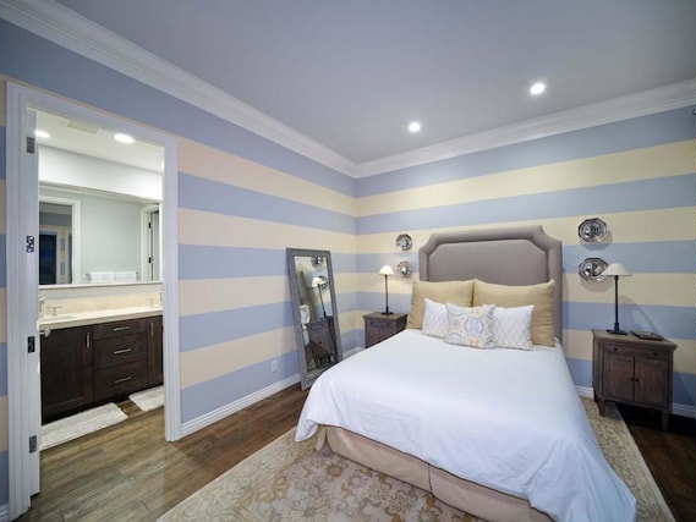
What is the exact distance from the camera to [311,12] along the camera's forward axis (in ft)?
5.59

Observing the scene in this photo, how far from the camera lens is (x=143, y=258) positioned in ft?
12.8

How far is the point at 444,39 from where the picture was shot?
1871 mm

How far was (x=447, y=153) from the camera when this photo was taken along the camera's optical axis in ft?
11.5

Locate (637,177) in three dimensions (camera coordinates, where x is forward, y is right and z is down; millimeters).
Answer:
(2467, 2762, -789)

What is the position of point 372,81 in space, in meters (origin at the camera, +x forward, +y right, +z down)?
(2.33, 0.22, -1.53)

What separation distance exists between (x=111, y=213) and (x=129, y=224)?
0.21 metres

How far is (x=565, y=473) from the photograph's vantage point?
45.4 inches

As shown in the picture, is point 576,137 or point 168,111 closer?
point 168,111

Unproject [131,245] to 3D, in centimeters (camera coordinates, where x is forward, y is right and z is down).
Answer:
(383, -288, -21)

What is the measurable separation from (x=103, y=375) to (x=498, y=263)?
433 centimetres

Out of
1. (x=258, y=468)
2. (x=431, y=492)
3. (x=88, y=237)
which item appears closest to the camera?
(x=431, y=492)

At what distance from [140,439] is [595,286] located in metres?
4.36

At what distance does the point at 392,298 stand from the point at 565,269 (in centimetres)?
209

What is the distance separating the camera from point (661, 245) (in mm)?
2374

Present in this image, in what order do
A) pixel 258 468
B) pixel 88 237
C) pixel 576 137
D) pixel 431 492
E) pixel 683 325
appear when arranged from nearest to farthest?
pixel 431 492
pixel 258 468
pixel 683 325
pixel 576 137
pixel 88 237

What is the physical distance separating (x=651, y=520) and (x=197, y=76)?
13.7 feet

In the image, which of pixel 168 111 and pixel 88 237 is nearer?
pixel 168 111

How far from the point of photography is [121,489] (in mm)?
1816

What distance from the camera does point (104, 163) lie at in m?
3.53

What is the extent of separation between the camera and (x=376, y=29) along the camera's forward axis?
5.93 feet

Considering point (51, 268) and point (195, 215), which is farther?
point (51, 268)

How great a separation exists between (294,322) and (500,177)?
2953 mm
